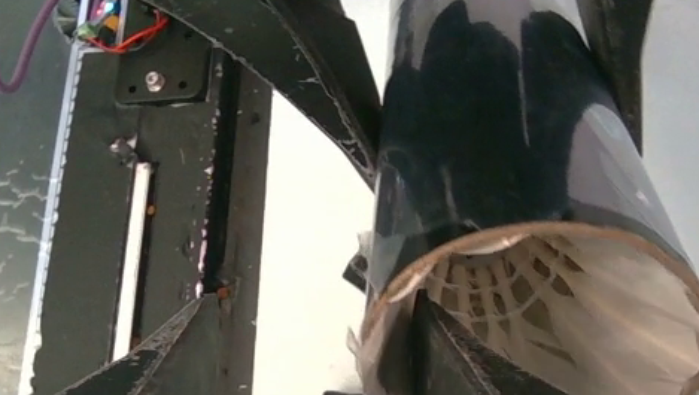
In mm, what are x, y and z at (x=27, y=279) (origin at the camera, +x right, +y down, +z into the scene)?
(-229, 58, 442)

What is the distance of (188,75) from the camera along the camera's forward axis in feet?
1.513

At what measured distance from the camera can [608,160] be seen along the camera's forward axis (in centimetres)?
12.5

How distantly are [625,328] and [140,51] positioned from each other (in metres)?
0.428

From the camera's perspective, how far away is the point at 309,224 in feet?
1.363

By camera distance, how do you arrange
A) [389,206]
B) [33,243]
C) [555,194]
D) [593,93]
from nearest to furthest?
[555,194] < [389,206] < [593,93] < [33,243]

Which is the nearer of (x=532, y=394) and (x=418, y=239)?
(x=532, y=394)

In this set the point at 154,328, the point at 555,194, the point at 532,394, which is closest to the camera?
the point at 532,394

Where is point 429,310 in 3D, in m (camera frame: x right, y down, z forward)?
(0.016, 0.024, 0.133)

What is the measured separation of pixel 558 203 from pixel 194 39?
405 mm

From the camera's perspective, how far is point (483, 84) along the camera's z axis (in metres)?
0.146

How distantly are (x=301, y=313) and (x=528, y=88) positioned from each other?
0.925ft

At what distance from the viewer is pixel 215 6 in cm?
14.2

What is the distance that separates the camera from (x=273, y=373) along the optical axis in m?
0.391

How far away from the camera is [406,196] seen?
12.8 cm

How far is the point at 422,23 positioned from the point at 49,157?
0.372 meters

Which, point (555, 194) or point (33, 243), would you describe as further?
point (33, 243)

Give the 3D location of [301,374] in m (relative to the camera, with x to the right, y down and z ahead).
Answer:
(-0.030, 0.109, 0.387)

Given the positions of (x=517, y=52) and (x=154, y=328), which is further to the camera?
(x=154, y=328)

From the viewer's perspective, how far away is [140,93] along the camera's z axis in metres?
0.466

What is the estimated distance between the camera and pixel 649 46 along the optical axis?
1.325ft

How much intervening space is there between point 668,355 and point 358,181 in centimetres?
30.2
